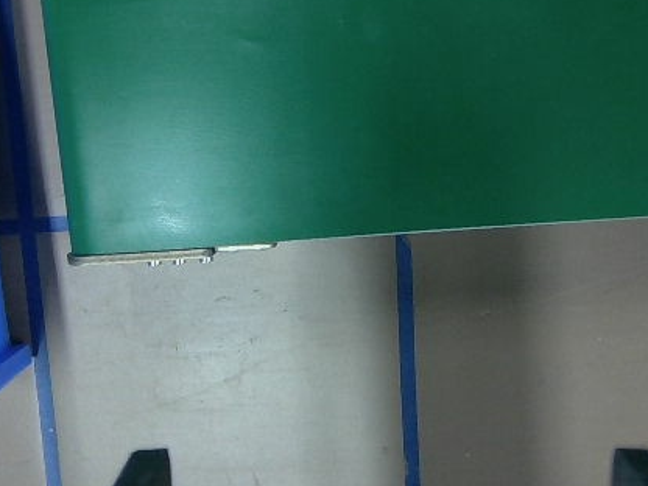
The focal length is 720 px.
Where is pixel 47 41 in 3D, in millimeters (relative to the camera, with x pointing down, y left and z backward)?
(-106, 145, -378)

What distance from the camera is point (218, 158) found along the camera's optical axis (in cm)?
38.7

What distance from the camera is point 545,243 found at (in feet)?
1.510

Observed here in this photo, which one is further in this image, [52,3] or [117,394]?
[117,394]

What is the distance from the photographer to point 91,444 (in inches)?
19.40

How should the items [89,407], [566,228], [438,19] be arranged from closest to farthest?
[438,19] → [566,228] → [89,407]

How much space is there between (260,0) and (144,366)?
0.250 metres

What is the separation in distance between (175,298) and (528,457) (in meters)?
0.256

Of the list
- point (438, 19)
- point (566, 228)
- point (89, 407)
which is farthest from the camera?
point (89, 407)

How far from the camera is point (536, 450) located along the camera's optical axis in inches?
19.12

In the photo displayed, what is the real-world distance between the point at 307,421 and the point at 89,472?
0.494ft

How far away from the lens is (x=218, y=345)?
0.478 metres

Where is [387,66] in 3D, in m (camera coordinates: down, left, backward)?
(-0.093, -0.033, -0.376)

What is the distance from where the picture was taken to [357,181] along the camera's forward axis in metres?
0.387

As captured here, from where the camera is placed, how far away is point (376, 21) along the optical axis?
1.222ft

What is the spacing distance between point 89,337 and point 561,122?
0.322m

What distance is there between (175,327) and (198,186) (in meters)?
0.125

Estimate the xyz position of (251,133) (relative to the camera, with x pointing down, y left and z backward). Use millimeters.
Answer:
(-59, 39, -384)

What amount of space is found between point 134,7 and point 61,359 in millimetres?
238

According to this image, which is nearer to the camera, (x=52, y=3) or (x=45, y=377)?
(x=52, y=3)

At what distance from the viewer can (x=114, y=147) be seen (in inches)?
15.27

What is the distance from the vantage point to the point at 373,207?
0.389 m

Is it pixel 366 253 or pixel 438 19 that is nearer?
pixel 438 19
